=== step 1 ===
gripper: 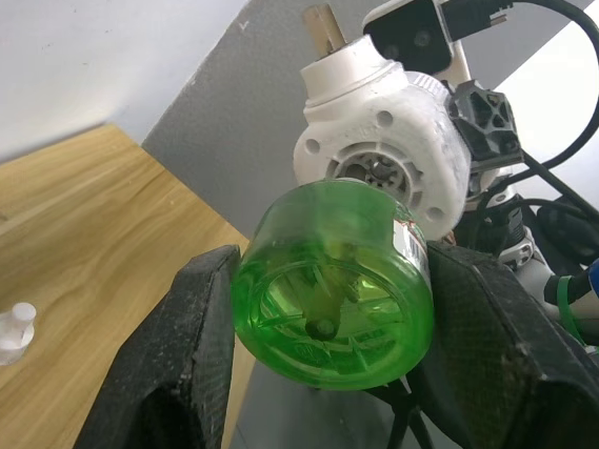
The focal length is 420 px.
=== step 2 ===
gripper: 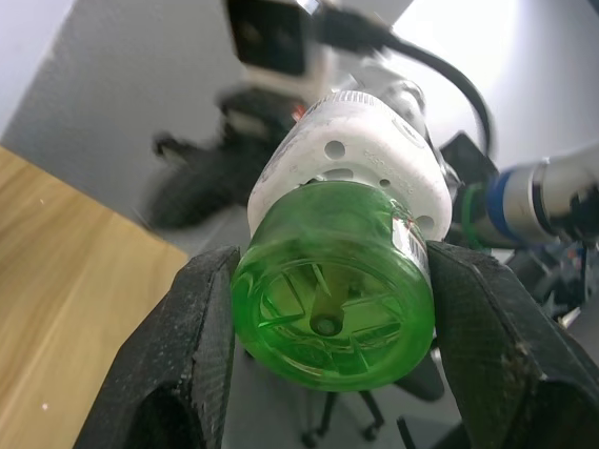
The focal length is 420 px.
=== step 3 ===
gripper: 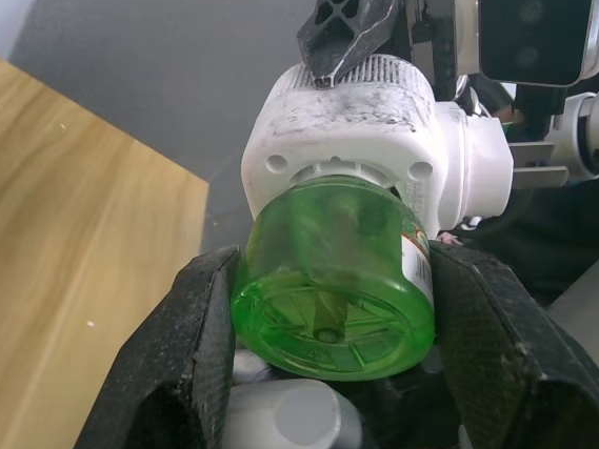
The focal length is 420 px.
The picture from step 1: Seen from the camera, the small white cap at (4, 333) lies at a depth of 24.6 cm.
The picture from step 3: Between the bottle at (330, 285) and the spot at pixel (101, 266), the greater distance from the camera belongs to the spot at pixel (101, 266).
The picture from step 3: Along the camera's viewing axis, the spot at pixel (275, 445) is 36.9 cm out.
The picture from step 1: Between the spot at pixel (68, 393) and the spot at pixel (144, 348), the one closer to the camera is the spot at pixel (144, 348).
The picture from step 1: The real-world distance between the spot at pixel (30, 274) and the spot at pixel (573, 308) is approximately 39.7 cm.
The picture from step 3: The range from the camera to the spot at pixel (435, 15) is 15.3 cm.
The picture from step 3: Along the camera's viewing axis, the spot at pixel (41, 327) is 27.1 cm out.
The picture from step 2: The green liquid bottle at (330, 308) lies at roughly 8.9 cm from the camera.
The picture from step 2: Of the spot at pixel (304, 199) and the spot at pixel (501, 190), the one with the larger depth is the spot at pixel (501, 190).
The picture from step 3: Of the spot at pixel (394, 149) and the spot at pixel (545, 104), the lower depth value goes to the spot at pixel (394, 149).
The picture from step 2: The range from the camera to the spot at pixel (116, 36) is 57.7 cm.
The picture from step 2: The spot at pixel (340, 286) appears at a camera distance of 8.5 cm.
